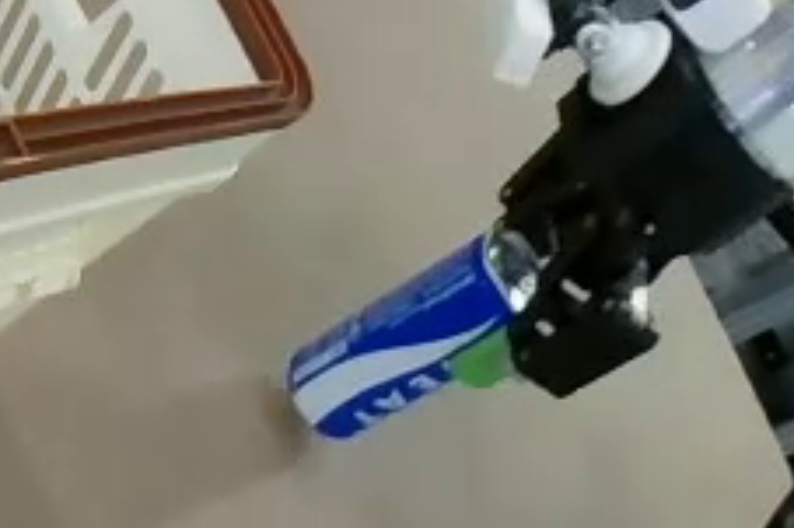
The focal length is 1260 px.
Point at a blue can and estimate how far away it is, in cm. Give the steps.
Position in the image: (417, 337)
Edge pixels: (392, 294), (448, 383)
Size in pixels = sqrt((448 - 392)^2 + (383 - 294)^2) = 105 px
Physical size ≈ 4.6 cm
Depth = focal length * physical size / size in pixels = 1260 * 4.6 / 105 = 55.2 cm
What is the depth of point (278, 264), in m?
0.687
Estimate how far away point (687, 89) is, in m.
0.441
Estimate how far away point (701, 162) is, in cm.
45.0
